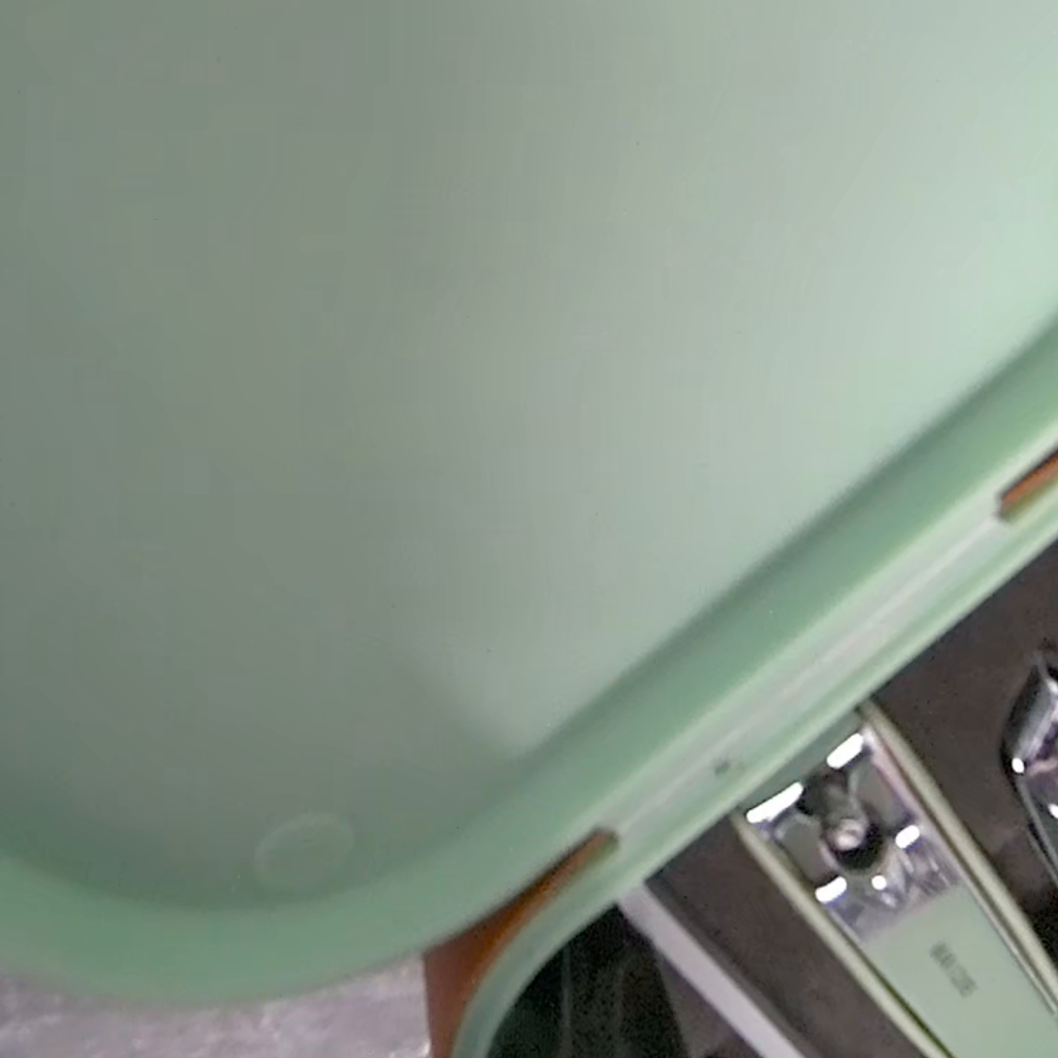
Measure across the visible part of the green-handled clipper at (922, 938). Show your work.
Physical size ≈ 1.8 cm
Edge pixels: (864, 985), (993, 883)
Size in pixels = √((993 - 864)² + (985 - 883)²) = 164 px
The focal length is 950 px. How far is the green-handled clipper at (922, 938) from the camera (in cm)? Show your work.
Distance from the camera = focal length · physical size / size in pixels = 950 · 1.8 / 164 = 10.4 cm
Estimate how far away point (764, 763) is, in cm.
8.7
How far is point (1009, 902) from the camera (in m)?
0.108
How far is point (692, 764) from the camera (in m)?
0.087
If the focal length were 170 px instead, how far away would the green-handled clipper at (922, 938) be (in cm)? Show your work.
Distance from the camera = focal length · physical size / size in pixels = 170 · 1.8 / 164 = 1.9 cm
